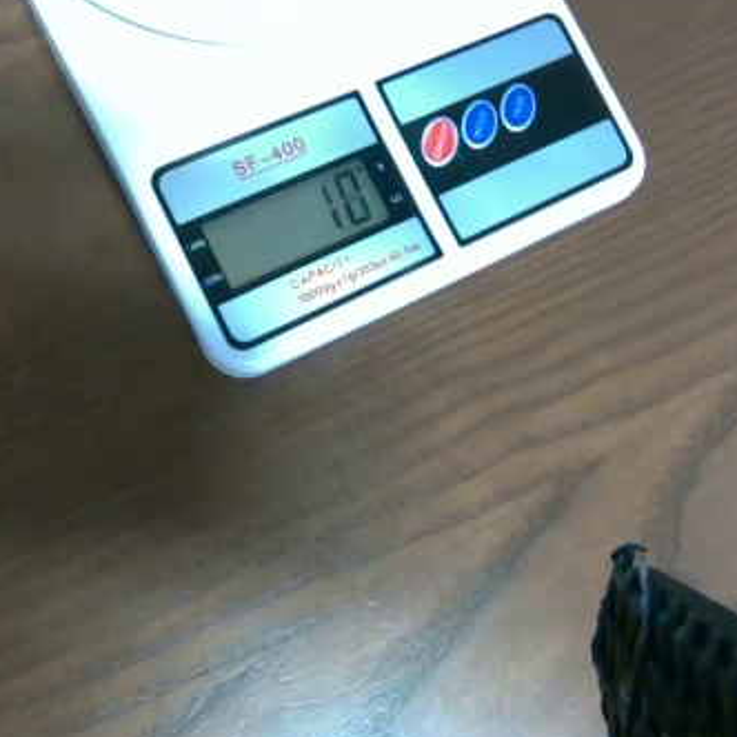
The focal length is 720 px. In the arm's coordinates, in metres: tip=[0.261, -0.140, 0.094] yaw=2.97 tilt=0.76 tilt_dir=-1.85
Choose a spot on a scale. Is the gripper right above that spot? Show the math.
Scale: at (358, 118)
Where the gripper would land: (223, 591)
Gap right in the picture ~ 0.034 m
Gap up in the picture ~ 0.131 m
Picture right, in the arm's axes = (cos(yaw), sin(yaw)) = (cos(2.97), sin(2.97)) = (-0.985, 0.171)
Picture up, in the arm's axes = (-sin(yaw), cos(yaw)) = (-0.171, -0.985)
Move = gap right * picture right + gap up * picture up = 0.034 * (-0.985, 0.171) + 0.131 * (-0.171, -0.985) = (-0.056, -0.123) m
Goal = tip + move = (0.261, -0.140) + (-0.056, -0.123) = (0.205, -0.263) m
Distance to move = sqrt((-0.056)**2 + (-0.123)**2) = 0.135 m
Lined up (within 0.02 m)? 0.135 >= 0.02, so no
